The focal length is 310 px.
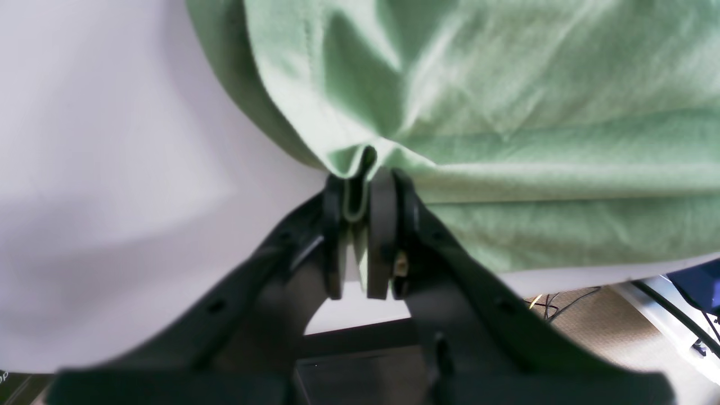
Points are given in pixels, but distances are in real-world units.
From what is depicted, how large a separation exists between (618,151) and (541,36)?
0.188 feet

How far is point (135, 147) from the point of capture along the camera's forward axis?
0.134 meters

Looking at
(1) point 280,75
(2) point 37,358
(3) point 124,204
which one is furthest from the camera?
(2) point 37,358

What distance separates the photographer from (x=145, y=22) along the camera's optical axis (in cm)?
11.7

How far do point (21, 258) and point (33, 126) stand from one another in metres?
0.081

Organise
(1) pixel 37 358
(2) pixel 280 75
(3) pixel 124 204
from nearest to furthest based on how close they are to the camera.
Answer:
1. (2) pixel 280 75
2. (3) pixel 124 204
3. (1) pixel 37 358

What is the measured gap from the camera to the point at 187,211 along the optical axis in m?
0.142

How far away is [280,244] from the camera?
0.255 feet

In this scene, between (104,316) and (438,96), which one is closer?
(438,96)

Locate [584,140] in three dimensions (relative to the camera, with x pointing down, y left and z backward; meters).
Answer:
(-0.026, -0.088, -0.122)

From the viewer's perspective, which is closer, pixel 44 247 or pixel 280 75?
pixel 280 75

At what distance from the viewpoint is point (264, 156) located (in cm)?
12.8

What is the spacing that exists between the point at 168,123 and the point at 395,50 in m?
0.099

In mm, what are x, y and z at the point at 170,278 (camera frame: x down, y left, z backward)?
(37, 100, -156)

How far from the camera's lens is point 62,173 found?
14.4cm

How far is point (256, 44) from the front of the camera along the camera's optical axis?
0.334 ft

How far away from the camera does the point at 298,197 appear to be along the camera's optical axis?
133 millimetres

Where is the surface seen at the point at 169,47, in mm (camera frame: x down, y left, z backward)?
(-62, 77, -119)

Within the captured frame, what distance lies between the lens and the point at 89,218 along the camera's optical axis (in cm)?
15.0

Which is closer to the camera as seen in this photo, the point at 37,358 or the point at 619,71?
the point at 619,71

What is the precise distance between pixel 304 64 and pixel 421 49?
4.1cm

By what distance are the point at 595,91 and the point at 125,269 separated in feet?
0.757

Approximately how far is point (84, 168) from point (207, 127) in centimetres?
6.9
